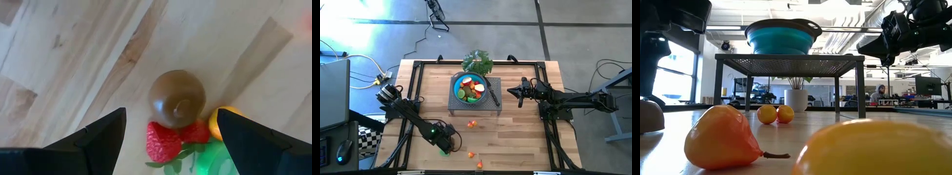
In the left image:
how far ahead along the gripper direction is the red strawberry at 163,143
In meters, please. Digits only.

0.010

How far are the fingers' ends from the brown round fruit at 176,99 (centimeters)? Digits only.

1.6

